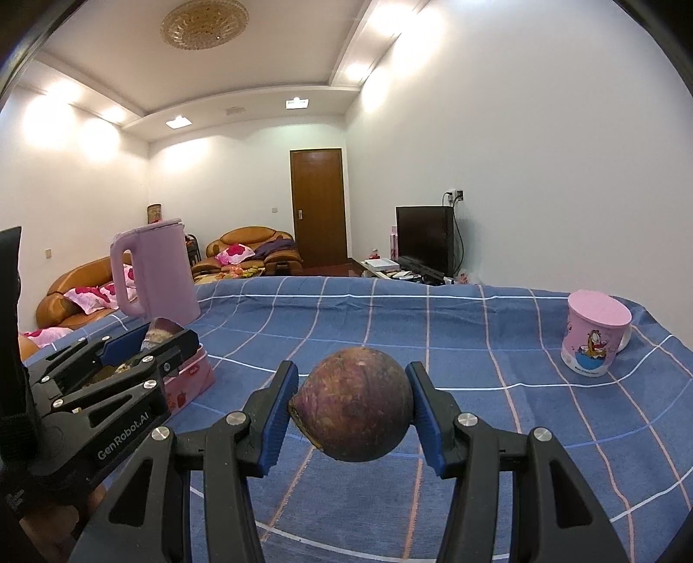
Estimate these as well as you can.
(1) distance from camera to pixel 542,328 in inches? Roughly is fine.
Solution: 13
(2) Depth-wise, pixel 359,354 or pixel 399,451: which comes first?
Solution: pixel 359,354
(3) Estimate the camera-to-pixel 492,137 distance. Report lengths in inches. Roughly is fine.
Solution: 43
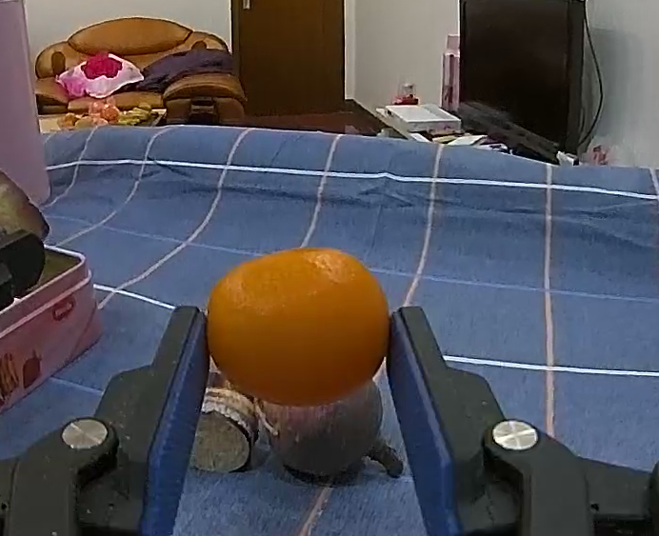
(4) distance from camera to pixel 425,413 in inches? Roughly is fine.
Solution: 4
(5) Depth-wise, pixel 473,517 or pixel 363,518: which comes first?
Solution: pixel 473,517
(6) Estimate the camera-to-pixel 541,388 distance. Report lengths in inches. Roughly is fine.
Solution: 11
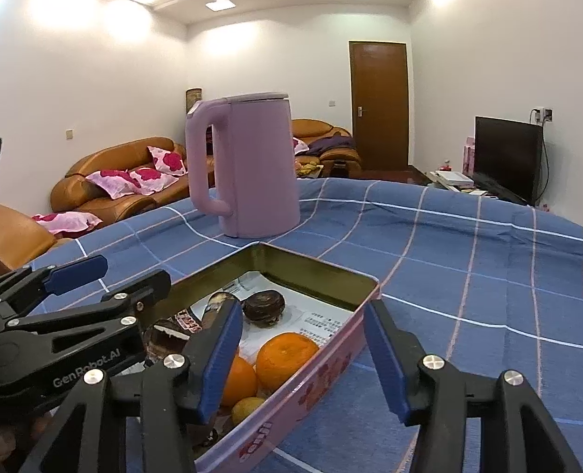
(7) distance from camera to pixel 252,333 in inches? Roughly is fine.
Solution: 10
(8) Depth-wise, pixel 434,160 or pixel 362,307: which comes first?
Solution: pixel 362,307
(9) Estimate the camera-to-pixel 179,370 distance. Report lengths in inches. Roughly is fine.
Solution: 3
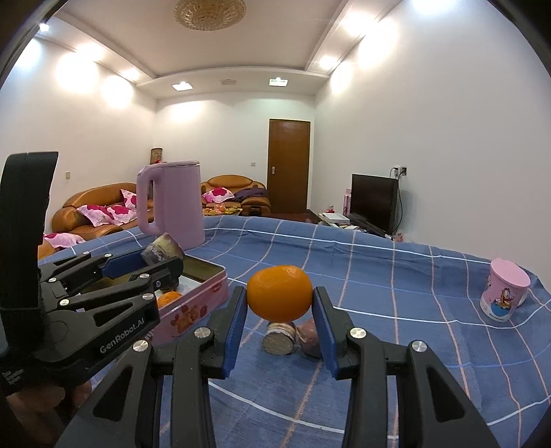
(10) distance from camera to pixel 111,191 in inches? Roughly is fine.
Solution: 91
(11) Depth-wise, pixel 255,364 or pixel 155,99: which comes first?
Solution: pixel 255,364
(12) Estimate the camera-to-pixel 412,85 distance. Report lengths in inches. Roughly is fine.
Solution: 43
